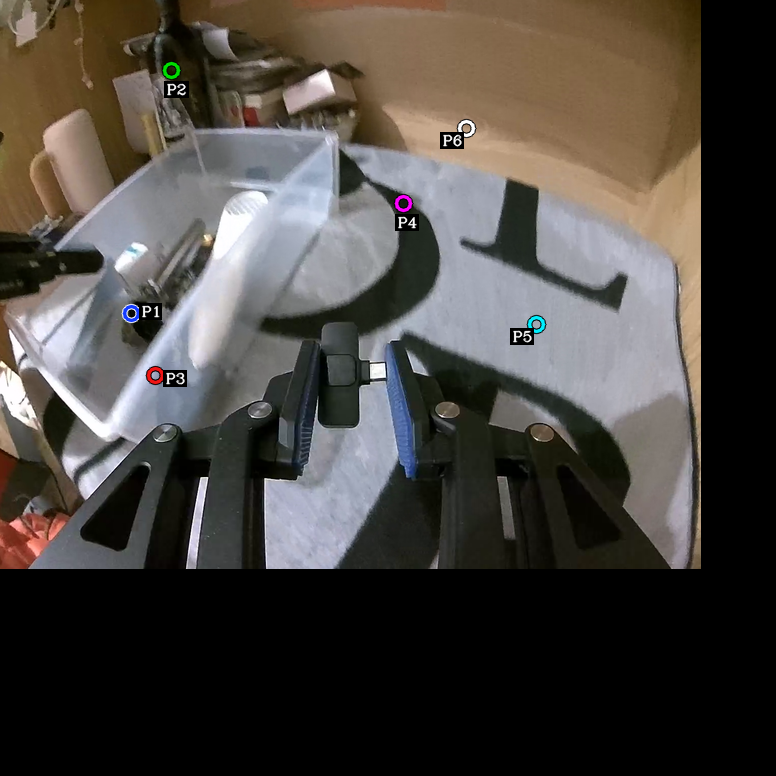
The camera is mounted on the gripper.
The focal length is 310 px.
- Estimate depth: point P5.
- roughly 197 mm
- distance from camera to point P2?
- roughly 252 mm
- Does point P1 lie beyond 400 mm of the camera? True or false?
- false
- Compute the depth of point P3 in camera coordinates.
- roughly 107 mm
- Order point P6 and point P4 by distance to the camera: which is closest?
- point P4
